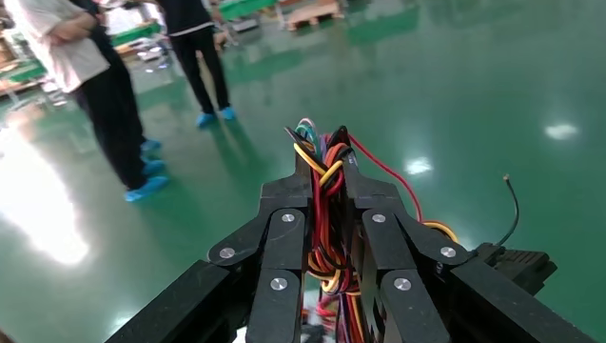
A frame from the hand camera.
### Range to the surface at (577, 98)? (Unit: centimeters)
260.8cm

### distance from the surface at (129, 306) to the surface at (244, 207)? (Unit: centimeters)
86.2cm

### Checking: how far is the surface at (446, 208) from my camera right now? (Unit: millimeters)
2075mm

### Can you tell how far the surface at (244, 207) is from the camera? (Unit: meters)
2.625m

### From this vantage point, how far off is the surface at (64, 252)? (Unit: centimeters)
275.4cm

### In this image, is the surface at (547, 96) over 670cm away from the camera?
nope

